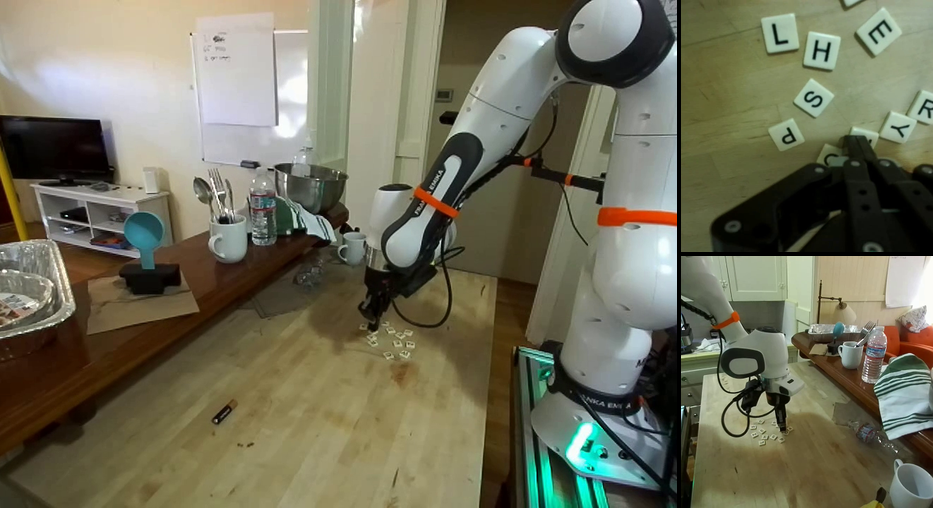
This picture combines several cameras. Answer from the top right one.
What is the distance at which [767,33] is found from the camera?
0.143 metres

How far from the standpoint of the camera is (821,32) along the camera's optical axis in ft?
0.478

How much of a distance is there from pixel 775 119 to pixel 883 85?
72 millimetres

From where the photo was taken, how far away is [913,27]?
0.144 m

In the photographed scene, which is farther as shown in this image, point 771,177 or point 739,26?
point 771,177

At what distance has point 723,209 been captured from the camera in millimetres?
201

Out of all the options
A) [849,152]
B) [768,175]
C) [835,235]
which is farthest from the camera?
[768,175]

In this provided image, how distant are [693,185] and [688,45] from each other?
10.1 cm

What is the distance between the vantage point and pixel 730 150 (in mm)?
178

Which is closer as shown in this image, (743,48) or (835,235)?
(835,235)

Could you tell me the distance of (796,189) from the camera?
10.5 centimetres

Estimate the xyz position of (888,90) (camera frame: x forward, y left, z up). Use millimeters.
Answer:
(160, -51, 22)

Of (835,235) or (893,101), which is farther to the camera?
(893,101)

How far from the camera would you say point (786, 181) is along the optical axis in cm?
11.1

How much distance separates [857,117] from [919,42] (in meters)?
0.057

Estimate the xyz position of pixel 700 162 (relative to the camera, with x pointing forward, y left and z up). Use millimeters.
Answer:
(183, 76, -26)

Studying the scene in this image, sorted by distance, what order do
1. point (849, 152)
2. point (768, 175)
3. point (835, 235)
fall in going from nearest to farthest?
point (835, 235), point (849, 152), point (768, 175)

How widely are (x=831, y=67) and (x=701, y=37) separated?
0.252 ft

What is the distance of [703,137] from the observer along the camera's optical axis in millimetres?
174

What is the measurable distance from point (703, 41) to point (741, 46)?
2.2cm

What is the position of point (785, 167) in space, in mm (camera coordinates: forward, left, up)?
(184, 15, -30)

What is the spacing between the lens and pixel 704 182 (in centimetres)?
19.0

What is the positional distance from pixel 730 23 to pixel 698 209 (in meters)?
0.141
